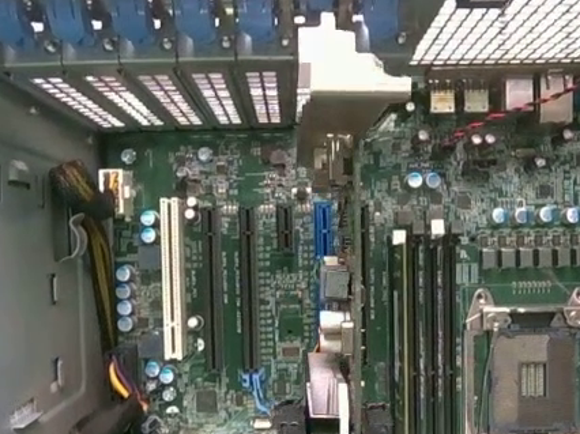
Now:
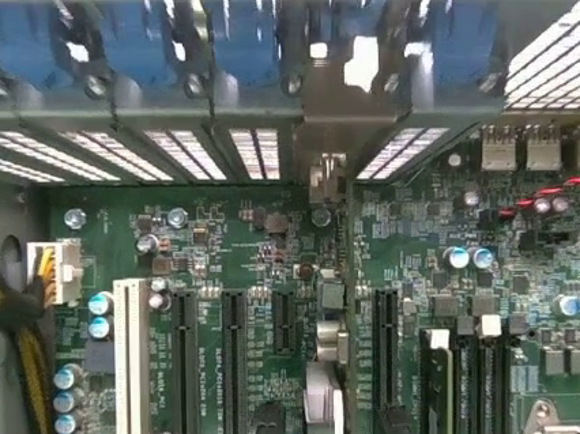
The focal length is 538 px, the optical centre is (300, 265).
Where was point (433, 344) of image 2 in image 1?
[394, 241]
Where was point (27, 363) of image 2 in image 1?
[98, 259]
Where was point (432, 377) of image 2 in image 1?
[395, 267]
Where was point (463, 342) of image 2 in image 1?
[418, 241]
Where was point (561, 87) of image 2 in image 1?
[474, 47]
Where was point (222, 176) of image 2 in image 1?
[238, 119]
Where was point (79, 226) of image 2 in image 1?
[131, 162]
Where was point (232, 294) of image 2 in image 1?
[246, 208]
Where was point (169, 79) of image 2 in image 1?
[211, 38]
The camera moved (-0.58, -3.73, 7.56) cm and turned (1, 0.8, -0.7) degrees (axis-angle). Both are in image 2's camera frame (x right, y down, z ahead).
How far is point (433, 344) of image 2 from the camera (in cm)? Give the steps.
In image 1: (394, 241)
Lens distortion: small
With the camera's turn undone = (394, 241) rotated by (-1, -0.8, 0.7) degrees = (386, 252)
Disparity in y = 252 − 344 = -92 px
Pixels from centre = 252 − 265 = -13 px
Depth = (focal length × move down − pixels from centre × move ahead) / disparity = (538 × (-3.73) − (-13) × 7.56) / (-92) = (-2006.74 − (-98.28)) / (-92) = -1908.46 / (-92) = 20.7 cm
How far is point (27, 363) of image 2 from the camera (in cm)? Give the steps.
In image 1: (98, 259)
Lens distortion: small
With the camera's turn undone = (98, 259) rotated by (-1, -0.8, 0.7) degrees = (89, 266)
Disparity in y = 266 − 363 = -97 px
Pixels from centre = 266 − 265 = 1 px
Depth = (focal length × move down − pixels from centre × move ahead) / disparity = (538 × (-3.73) − 1 × 7.56) / (-97) = (-2006.74 − 7.56) / (-97) = -2014.3 / (-97) = 20.8 cm
